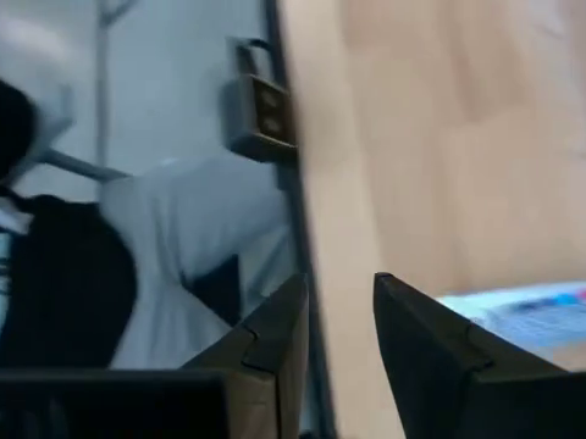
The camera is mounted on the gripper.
Comparing how far the spot at <75, 50> and the spot at <264, 332> are from the camera, the nearer is the spot at <264, 332>.
The spot at <303, 299> has a depth from the camera of 8.7 centimetres.
The Euclidean distance from the spot at <320, 34> to the spot at <264, 332> measures 25.3 centimetres.
